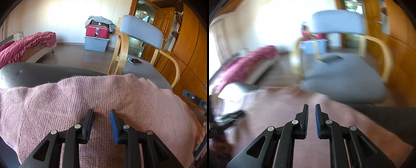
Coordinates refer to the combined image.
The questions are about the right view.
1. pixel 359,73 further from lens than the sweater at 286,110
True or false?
True
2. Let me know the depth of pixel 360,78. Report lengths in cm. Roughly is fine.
About 39 centimetres.
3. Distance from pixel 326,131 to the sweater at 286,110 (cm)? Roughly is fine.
Around 17 centimetres.
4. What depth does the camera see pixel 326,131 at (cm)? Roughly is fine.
It's roughly 7 centimetres from the lens.
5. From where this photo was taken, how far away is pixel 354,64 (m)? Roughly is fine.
Estimated at 0.51 metres.
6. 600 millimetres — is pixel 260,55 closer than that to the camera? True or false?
False
